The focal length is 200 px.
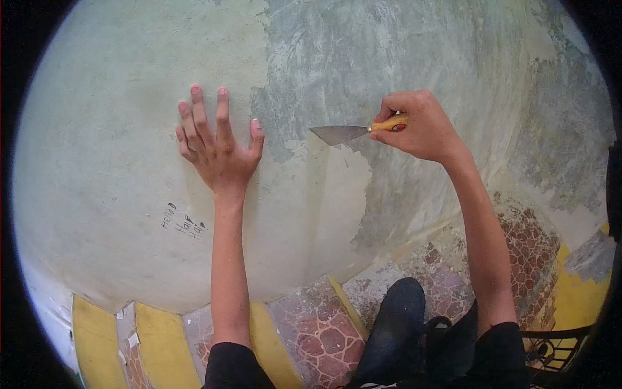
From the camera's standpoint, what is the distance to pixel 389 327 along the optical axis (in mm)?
445

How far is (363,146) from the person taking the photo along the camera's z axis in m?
0.405

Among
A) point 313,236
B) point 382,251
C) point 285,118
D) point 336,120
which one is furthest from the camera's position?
point 382,251

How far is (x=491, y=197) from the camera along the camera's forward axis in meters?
1.237

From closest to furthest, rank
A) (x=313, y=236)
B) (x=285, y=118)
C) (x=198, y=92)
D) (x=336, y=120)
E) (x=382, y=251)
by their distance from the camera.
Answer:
(x=198, y=92) → (x=285, y=118) → (x=336, y=120) → (x=313, y=236) → (x=382, y=251)

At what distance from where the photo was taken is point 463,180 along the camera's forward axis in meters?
0.198

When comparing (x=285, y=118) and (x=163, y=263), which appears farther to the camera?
(x=163, y=263)

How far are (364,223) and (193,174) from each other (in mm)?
505

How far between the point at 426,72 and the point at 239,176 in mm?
436

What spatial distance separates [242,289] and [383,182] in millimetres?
423

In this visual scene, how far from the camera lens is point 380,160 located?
0.454 meters

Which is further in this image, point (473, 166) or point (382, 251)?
point (382, 251)

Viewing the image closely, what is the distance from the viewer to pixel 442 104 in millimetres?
419

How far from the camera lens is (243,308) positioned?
0.929 ft

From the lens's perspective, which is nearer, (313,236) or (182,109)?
(182,109)

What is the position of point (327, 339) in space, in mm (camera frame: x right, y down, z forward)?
(32, 544, 581)

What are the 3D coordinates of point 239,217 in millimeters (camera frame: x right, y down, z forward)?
(-123, 41, 292)

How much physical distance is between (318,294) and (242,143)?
64.3 cm

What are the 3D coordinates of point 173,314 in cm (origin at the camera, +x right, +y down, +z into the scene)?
(-57.5, 49.0, 51.3)

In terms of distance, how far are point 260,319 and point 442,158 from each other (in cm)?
78.3

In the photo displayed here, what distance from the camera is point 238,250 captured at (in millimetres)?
291

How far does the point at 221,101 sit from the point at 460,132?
27.89 inches

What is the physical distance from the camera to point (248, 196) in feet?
1.158
